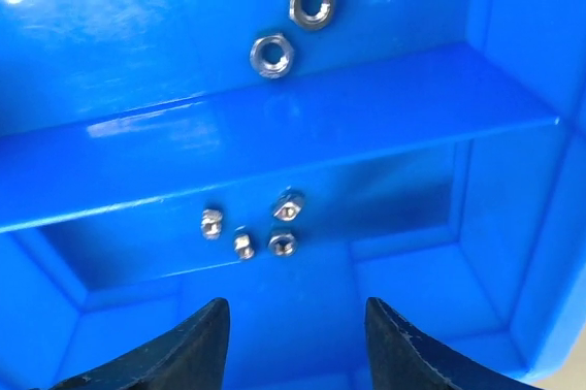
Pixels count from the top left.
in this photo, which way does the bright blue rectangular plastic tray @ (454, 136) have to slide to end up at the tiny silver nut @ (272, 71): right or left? left
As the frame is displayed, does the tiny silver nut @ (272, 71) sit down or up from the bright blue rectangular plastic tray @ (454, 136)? up
